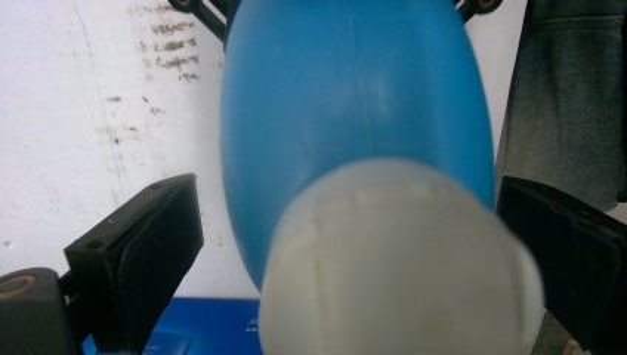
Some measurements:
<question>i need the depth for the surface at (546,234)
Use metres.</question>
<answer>0.075</answer>
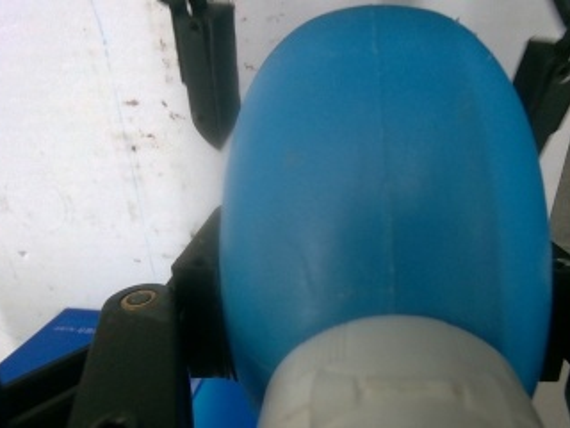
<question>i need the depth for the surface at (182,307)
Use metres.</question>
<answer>0.083</answer>
